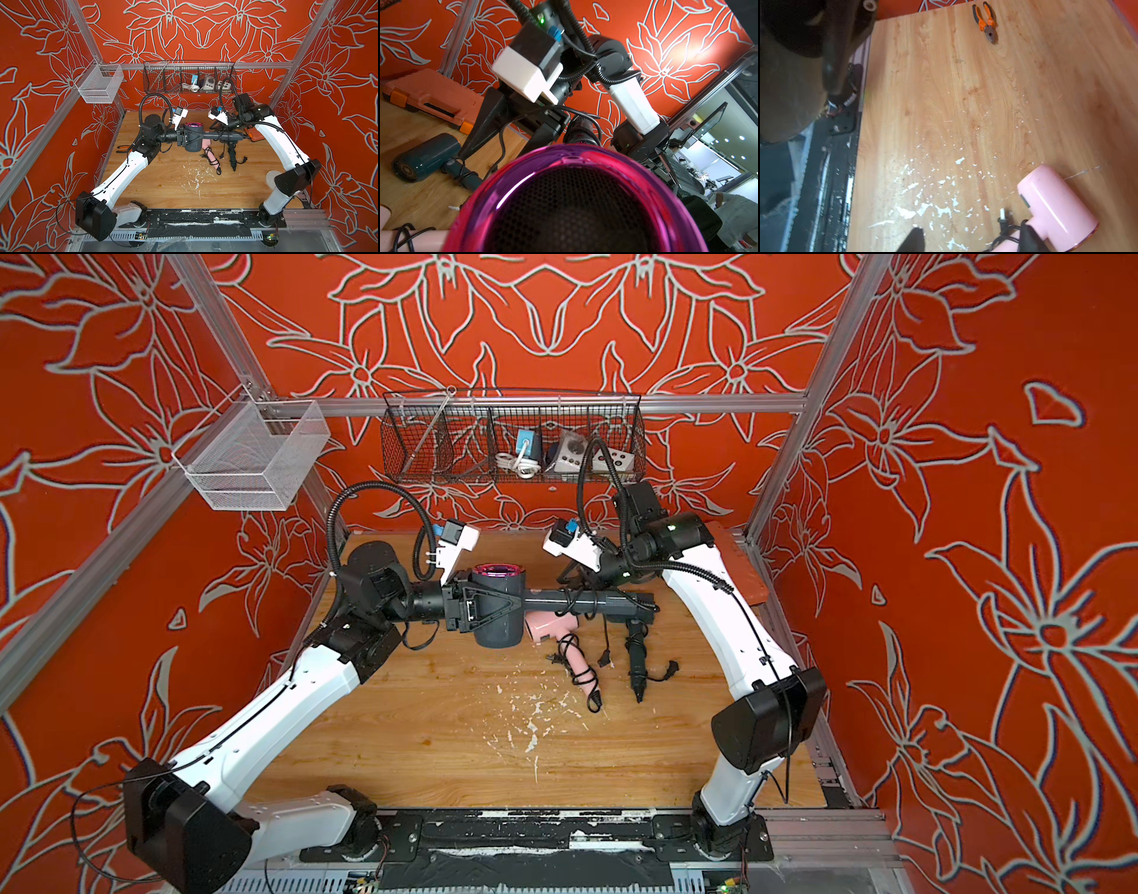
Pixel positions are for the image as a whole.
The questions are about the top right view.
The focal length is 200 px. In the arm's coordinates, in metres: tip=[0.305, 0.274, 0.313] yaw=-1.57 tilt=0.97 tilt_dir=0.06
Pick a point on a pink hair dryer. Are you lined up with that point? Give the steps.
Pink hair dryer: pixel (1057, 205)
Spot straight below the gripper: (985, 240)
Offset right in the picture ~ 0.111 m
Offset up in the picture ~ 0.044 m
Picture right, in the arm's axes = (cos(yaw), sin(yaw)) = (cos(-1.57), sin(-1.57)) = (0.001, -1.000)
Picture up, in the arm's axes = (-sin(yaw), cos(yaw)) = (1.000, 0.001)
Move = offset right * picture right + offset up * picture up = 0.111 * (0.001, -1.000) + 0.044 * (1.000, 0.001) = (0.044, -0.111) m
Target = tip + move = (0.305, 0.274) + (0.044, -0.111) = (0.349, 0.163) m
Distance to move = sqrt(0.044**2 + (-0.111)**2) = 0.119 m
Lined up (within 0.02 m)? 0.119 >= 0.02, so no
